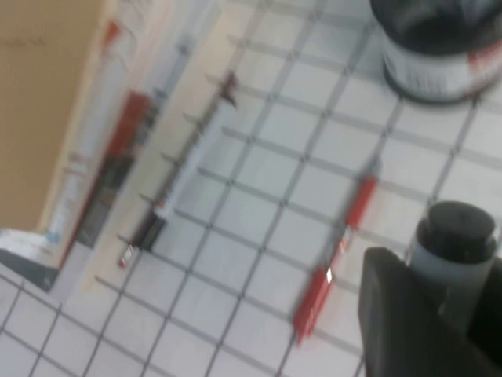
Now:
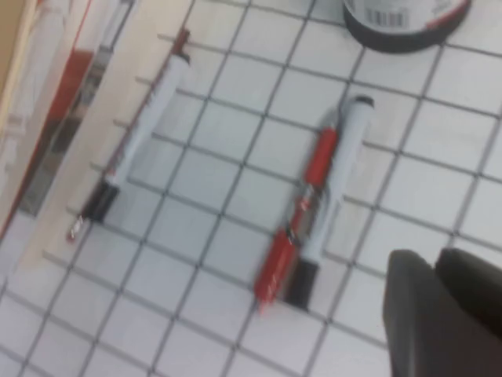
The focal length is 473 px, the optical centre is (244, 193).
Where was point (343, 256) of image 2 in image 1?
hidden
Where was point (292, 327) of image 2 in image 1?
[329, 359]
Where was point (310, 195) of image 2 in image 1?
[348, 238]
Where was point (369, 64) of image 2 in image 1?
[405, 116]
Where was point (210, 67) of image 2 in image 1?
[254, 110]
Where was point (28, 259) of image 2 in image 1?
[81, 282]
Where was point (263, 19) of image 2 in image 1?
[305, 67]
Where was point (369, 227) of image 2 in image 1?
hidden
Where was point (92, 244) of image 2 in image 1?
[141, 271]
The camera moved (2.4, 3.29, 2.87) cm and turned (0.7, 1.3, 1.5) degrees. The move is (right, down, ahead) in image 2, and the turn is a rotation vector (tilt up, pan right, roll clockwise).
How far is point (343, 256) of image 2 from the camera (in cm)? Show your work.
In image 1: hidden, so can't triangulate
Depth by eye ~ 30.8 cm
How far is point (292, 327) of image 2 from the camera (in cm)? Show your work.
In image 1: (329, 359)
Lens distortion: small
Corrected for the turn = (329, 359) rotated by (-0.7, -1.3, -1.5) degrees = (323, 363)
Parallax in y = 363 - 327 = 36 px
Pixels from centre = 363 - 193 = 170 px
Depth = (focal length * move down - pixels from centre * move ahead) / parallax = (473 * 3.29 - 170 * 2.87) / 36 = (1556.17 - 487.9) / 36 = 1068.27 / 36 = 29.7 cm
